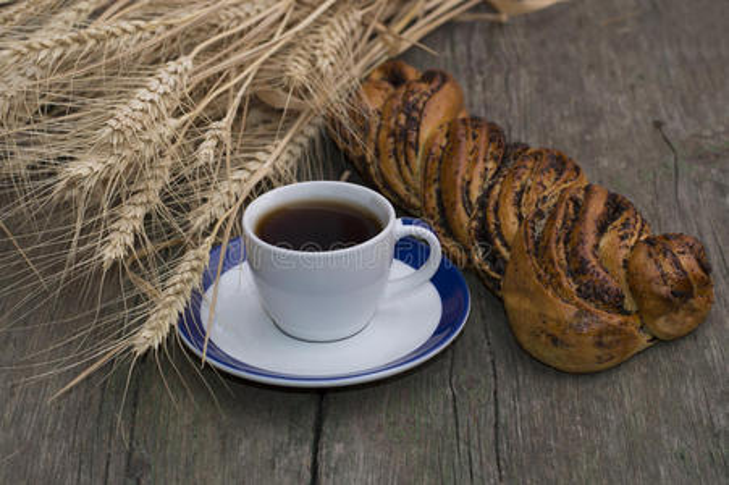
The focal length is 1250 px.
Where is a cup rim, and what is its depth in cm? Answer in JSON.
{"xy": [319, 253], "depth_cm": 61.4}
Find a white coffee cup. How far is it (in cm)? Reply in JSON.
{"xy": [330, 272], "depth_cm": 62.0}
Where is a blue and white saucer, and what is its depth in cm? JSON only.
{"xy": [333, 359], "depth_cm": 63.6}
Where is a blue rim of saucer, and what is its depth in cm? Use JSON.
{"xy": [414, 358], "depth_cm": 61.2}
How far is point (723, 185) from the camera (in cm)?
80.6
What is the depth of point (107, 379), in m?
0.652
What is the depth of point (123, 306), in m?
0.715
